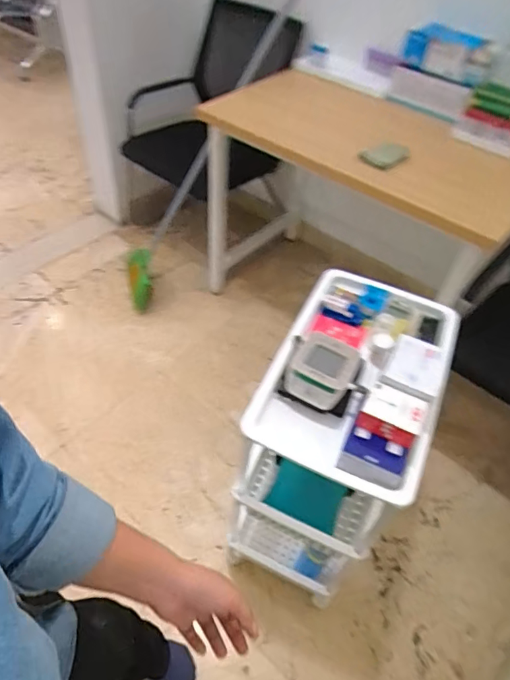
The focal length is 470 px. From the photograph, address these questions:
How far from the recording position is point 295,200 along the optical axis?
1.835 metres

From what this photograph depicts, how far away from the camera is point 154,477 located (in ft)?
4.421

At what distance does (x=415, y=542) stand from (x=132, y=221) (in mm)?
1639

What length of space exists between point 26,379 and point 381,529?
120.4 cm

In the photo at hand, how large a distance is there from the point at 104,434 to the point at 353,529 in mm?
796

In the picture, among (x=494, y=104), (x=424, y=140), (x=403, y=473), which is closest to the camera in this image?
(x=403, y=473)

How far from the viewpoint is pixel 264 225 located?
1.892 metres

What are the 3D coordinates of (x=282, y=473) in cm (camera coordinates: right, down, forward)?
(5.8, 28.7, 101.9)

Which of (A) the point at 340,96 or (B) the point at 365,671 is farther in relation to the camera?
(A) the point at 340,96

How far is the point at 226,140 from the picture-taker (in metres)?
1.352

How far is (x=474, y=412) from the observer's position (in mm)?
1511

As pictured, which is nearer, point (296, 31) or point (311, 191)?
point (296, 31)

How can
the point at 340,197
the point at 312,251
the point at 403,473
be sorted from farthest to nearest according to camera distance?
the point at 312,251
the point at 340,197
the point at 403,473

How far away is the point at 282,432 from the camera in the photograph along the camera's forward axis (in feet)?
2.434

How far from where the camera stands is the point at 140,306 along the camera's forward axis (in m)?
1.758

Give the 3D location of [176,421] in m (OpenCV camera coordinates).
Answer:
(-0.243, 0.250, 1.439)

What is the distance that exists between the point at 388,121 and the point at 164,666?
1506mm

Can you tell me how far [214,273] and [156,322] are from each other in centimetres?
34.1

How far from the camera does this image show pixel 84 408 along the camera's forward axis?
1478mm

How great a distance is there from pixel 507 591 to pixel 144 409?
3.546 feet

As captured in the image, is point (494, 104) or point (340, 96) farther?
point (340, 96)

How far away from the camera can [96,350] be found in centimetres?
163.7

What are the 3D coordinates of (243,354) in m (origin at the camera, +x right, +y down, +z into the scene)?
(-0.041, 0.052, 1.636)
